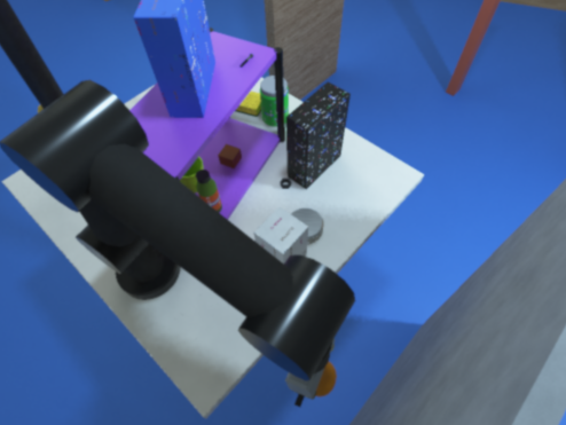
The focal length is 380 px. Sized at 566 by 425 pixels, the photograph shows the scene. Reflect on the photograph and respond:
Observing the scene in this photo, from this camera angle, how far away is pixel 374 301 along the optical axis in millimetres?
1643

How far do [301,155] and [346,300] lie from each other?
0.485 metres

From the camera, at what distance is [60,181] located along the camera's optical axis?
387 mm

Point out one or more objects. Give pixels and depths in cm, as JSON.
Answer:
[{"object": "jar", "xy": [270, 101], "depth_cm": 101.9}, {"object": "bottle", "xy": [207, 189], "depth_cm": 84.9}, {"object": "block", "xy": [229, 156], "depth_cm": 98.3}, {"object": "box", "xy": [178, 37], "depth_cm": 58.9}]

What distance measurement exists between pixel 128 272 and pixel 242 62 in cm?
49.8

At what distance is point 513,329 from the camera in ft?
1.191

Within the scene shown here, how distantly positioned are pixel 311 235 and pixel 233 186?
0.812 ft

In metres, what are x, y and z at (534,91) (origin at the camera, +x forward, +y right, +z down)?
(2.307, 1.501, -0.725)

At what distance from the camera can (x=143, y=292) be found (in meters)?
0.809

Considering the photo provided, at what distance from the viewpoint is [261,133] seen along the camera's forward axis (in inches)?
42.16

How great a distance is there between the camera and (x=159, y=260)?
0.816 m

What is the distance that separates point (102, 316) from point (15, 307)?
1.307ft

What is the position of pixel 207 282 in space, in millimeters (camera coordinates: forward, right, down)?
(442, -87, 81)

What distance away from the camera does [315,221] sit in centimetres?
89.1

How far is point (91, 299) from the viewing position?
167.8 cm
